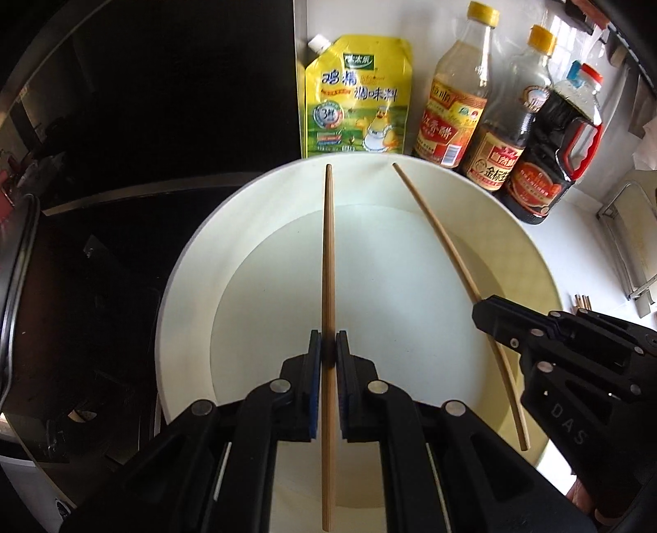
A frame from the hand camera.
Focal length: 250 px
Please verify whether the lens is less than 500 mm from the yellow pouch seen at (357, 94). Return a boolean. True
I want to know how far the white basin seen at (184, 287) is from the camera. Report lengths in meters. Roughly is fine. The camera is 0.15 m from the white basin seen at (184, 287).
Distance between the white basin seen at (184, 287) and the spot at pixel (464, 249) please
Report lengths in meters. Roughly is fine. Straight line: 0.24 m.
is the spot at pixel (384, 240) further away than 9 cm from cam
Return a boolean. True
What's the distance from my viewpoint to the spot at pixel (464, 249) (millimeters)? I'd estimate 220 mm.
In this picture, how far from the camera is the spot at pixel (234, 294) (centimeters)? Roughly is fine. Estimated at 19 cm.
